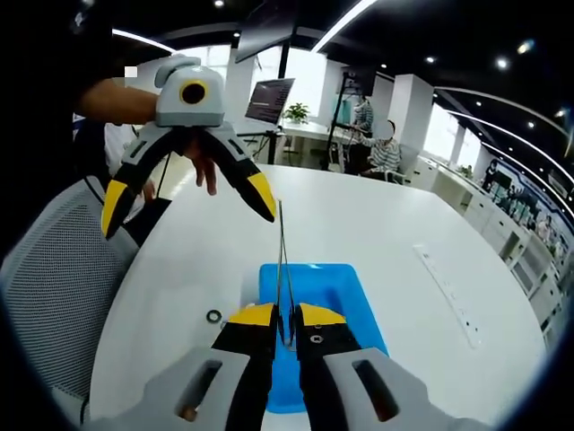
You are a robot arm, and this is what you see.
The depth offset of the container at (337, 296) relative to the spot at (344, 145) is -6.2 feet.
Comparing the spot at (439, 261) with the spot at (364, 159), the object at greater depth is the spot at (364, 159).
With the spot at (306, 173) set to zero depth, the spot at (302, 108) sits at 6.9 feet.
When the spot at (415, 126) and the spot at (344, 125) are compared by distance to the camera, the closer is the spot at (344, 125).
